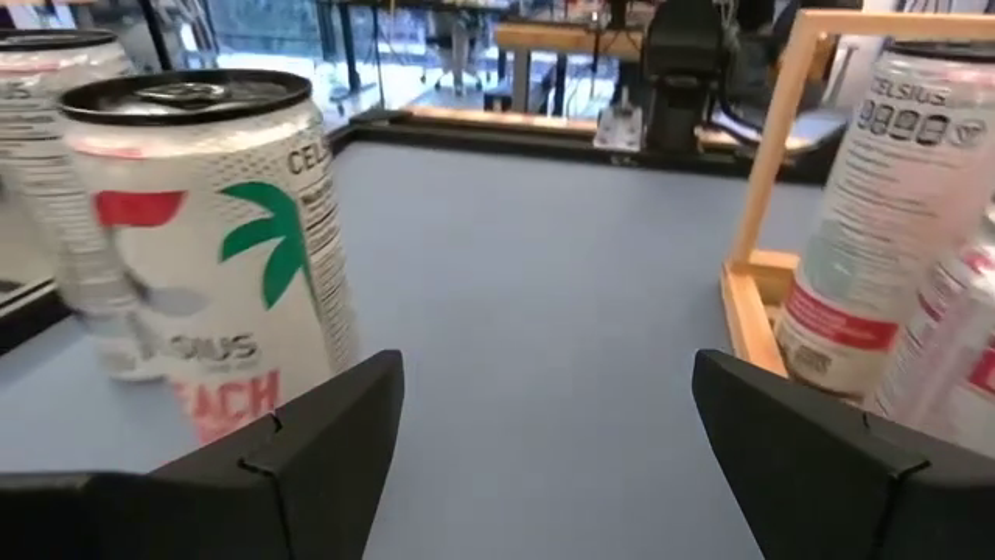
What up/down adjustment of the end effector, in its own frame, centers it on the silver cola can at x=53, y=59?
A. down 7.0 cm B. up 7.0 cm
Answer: B
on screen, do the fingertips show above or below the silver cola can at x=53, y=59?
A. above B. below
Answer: B
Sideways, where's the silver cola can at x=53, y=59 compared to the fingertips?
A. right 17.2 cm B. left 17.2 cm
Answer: B
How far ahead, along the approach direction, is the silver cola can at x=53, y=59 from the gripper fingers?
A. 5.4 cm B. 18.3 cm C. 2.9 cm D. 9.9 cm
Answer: D
